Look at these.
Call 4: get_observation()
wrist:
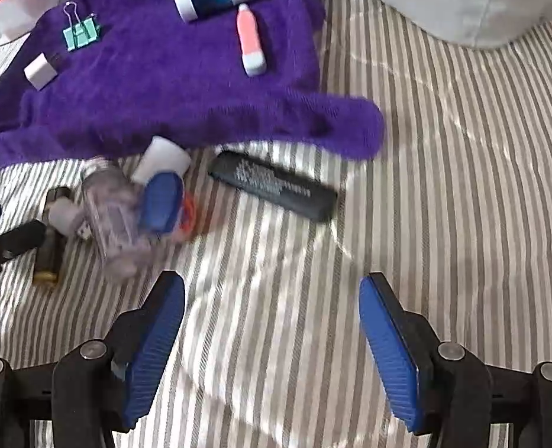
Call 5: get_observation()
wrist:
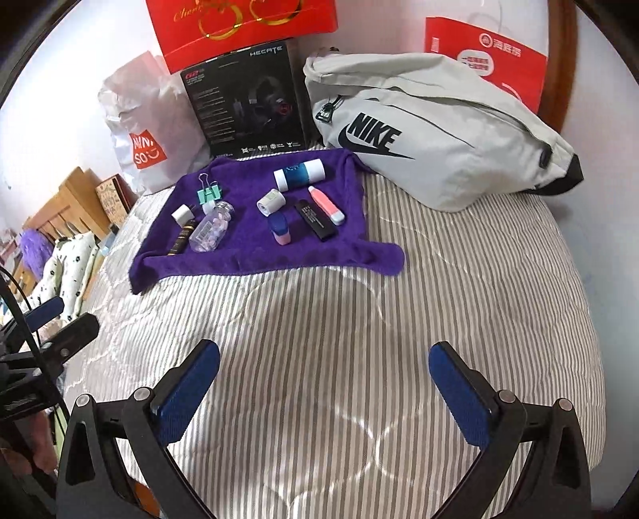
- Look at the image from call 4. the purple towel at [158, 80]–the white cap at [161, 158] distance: 0.101 m.
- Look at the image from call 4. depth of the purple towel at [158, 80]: 0.271 m.
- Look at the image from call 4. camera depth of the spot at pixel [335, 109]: 0.187 m.
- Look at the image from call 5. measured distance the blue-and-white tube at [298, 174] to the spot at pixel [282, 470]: 0.376 m.
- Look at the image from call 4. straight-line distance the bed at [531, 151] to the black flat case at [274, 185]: 0.170 m.
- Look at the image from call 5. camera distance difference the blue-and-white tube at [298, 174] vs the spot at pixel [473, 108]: 0.154 m.
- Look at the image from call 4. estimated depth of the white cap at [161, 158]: 0.212 m.
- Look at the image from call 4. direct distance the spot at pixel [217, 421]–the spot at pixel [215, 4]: 0.315 m.
